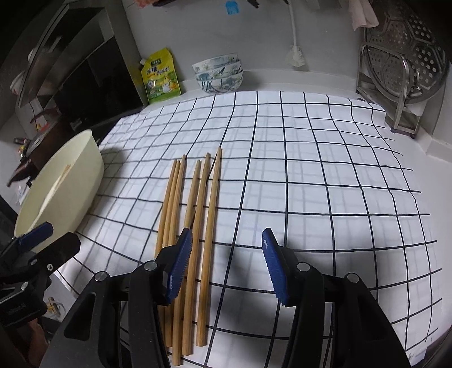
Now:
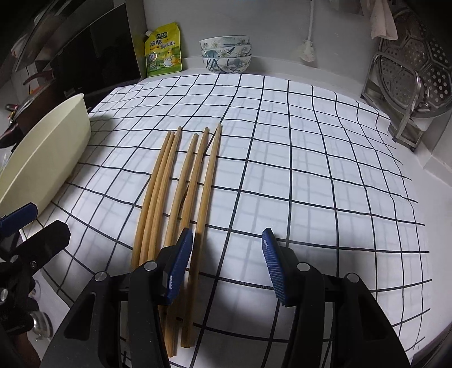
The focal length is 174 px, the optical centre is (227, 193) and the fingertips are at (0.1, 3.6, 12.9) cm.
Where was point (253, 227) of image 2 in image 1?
[254, 241]
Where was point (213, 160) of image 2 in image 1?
[216, 183]
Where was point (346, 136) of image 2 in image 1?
[341, 138]
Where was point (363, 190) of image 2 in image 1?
[359, 192]
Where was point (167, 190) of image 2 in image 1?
[178, 215]
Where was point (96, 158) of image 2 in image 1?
[112, 190]
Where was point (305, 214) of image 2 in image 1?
[301, 223]
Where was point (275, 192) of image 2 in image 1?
[272, 207]
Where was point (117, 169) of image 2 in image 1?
[132, 199]
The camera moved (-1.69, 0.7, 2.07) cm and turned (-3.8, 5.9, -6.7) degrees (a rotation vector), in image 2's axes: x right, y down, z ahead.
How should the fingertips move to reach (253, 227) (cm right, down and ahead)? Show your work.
In image 1: (254, 241)
Lens distortion: small
Corrected for the turn = (254, 241) rotated by (3.8, -5.9, 6.7) degrees = (231, 230)
Disparity in x = 231 - 253 = -22 px
Pixels from centre = 231 - 227 = 4 px
Depth = (focal length * move right - pixels from centre * move ahead) / disparity = (174 * (-1.69) - 4 * 2.07) / (-22) = (-294.06 - 8.28) / (-22) = -302.34 / (-22) = 13.7 cm
Right of the camera = (x - centre x) * depth / focal length = (253 - 227) * 13.7 / 174 = 2.0 cm
Down from the camera = (y - centre y) * depth / focal length = (227 - 193) * 13.7 / 174 = 2.7 cm
Offset = (right, down, depth) - fingertips = (2.0, 2.7, 13.7) - (0.1, 3.6, 12.9) = (1.9, -0.9, 0.8) cm
Between the fingers? maybe
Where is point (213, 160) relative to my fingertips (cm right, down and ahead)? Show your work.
In image 1: (216, 183)
Lens distortion: small
Corrected for the turn = (216, 183) rotated by (3.8, -5.9, 6.7) degrees = (200, 169)
Disparity in x = 200 - 213 = -13 px
Pixels from centre = 200 - 227 = -27 px
Depth = (focal length * move right - pixels from centre * move ahead) / disparity = (174 * (-1.69) - (-27) * 2.07) / (-13) = (-294.06 - (-55.89)) / (-13) = -238.17 / (-13) = 18.3 cm
Right of the camera = (x - centre x) * depth / focal length = (213 - 227) * 18.3 / 174 = -1.5 cm
Down from the camera = (y - centre y) * depth / focal length = (160 - 193) * 18.3 / 174 = -3.5 cm
Offset = (right, down, depth) - fingertips = (-1.5, -3.5, 18.3) - (0.1, 3.6, 12.9) = (-1.6, -7.1, 5.4) cm
Between the fingers? no
